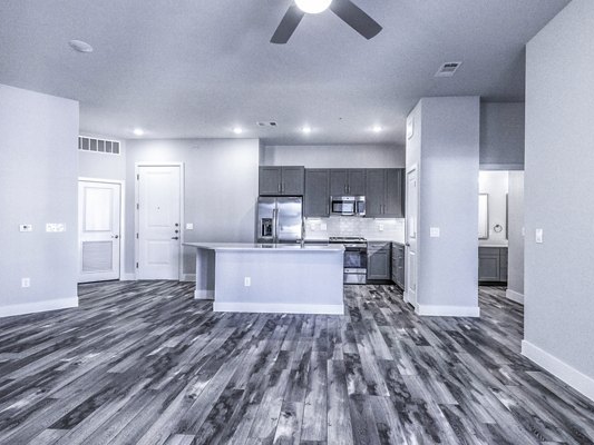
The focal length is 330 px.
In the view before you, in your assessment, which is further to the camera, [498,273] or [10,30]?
[498,273]

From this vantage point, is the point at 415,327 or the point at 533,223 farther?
the point at 415,327

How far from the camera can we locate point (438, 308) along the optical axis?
4.30m

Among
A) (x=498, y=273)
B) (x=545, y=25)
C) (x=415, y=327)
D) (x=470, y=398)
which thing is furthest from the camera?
(x=498, y=273)

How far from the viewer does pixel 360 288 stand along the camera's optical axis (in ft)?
20.0

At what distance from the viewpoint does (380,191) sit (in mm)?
6711

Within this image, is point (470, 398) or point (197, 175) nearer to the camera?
point (470, 398)

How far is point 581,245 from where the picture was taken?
2341 mm

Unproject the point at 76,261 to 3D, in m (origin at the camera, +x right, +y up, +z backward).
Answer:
(-3.14, -0.56, -4.81)

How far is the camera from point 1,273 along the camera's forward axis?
14.0ft

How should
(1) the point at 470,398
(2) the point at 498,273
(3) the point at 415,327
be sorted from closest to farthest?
(1) the point at 470,398 < (3) the point at 415,327 < (2) the point at 498,273

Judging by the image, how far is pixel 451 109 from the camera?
433cm

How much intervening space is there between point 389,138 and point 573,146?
414cm

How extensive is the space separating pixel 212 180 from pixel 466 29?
5.11 m

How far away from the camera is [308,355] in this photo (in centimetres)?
300

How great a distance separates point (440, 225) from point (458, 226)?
0.76ft

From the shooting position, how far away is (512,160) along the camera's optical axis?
4.49 m

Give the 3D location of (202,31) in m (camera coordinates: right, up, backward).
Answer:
(-0.84, 1.69, -2.94)

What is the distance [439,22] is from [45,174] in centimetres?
504

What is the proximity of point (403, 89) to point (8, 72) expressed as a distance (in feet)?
15.4

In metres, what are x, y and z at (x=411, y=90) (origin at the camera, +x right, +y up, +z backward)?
(1.45, 1.67, -4.10)

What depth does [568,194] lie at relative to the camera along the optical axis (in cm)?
248

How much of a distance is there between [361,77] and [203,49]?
1717 mm
